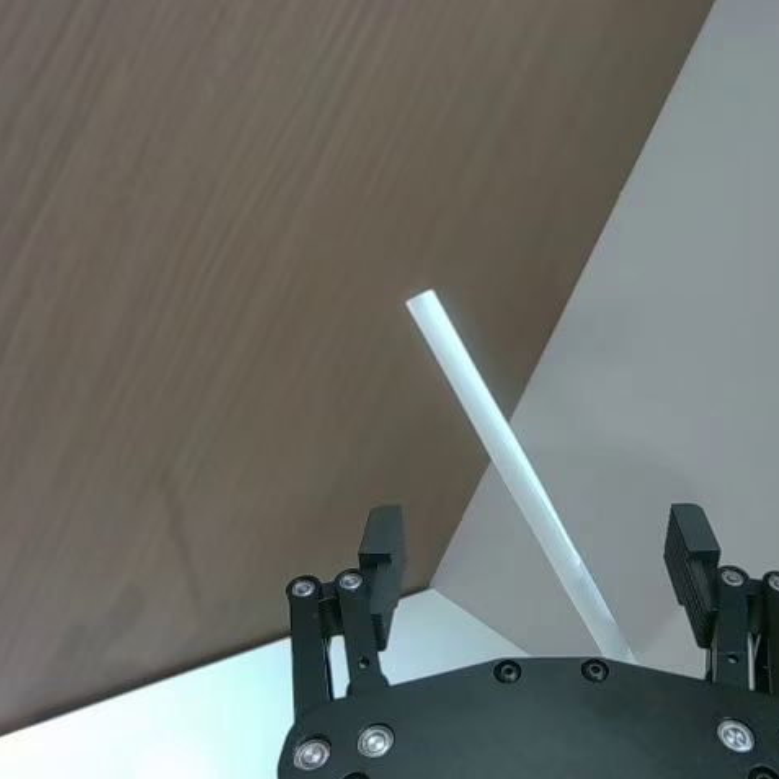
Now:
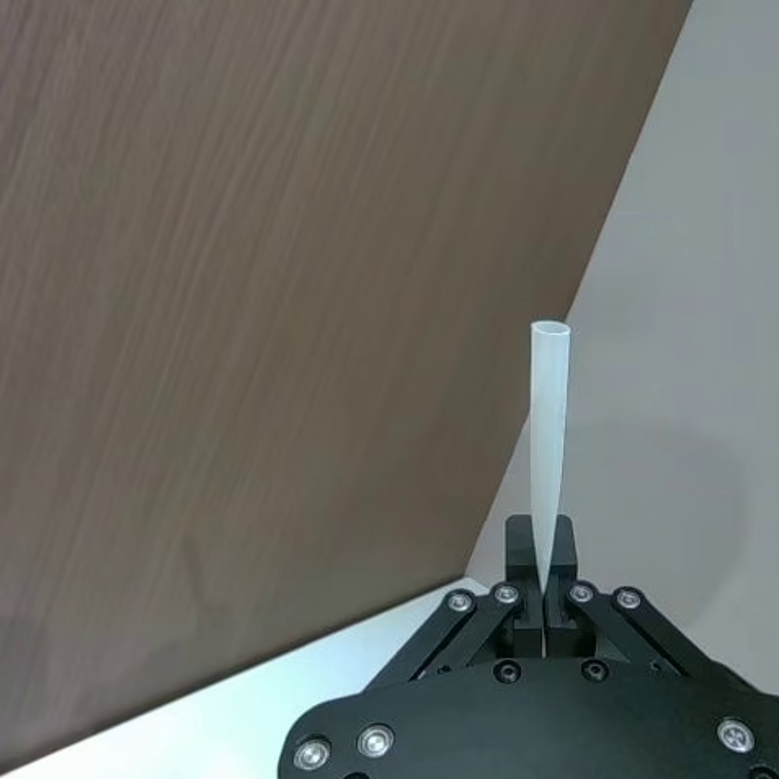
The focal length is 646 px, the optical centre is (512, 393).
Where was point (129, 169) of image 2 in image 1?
[160, 180]
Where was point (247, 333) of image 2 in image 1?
[249, 335]
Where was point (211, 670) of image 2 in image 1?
[183, 652]
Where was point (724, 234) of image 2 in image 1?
[704, 274]
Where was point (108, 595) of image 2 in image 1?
[97, 570]
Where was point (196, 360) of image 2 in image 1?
[201, 356]
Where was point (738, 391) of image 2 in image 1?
[707, 422]
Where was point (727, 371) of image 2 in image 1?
[698, 403]
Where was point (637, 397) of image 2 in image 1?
[612, 421]
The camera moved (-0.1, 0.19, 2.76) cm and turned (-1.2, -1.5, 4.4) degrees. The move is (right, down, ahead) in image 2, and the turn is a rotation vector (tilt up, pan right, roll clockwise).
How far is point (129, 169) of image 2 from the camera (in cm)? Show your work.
Same point in image 1: (160, 180)
Lens distortion: small
With the camera's turn undone = (160, 180) rotated by (1.2, 1.5, -4.4) degrees = (164, 195)
Shift in x = 164 - 129 = 35 px
Pixels from centre = 164 - 512 = -348 px
Depth = (focal length * move right - pixels from centre * move ahead) / shift = (646 * (-0.1) - (-348) * 2.76) / 35 = (-64.6 - (-960.48)) / 35 = 895.88 / 35 = 25.6 cm
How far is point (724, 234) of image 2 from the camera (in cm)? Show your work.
Same point in image 1: (704, 274)
Lens distortion: small
With the camera's turn undone = (704, 274) rotated by (1.2, 1.5, -4.4) degrees = (713, 244)
Shift in x = 713 - 724 = -11 px
Pixels from centre = 713 - 512 = 201 px
Depth = (focal length * move right - pixels from centre * move ahead) / shift = (646 * (-0.1) - 201 * 2.76) / (-11) = (-64.6 - 554.76) / (-11) = -619.36 / (-11) = 56.3 cm
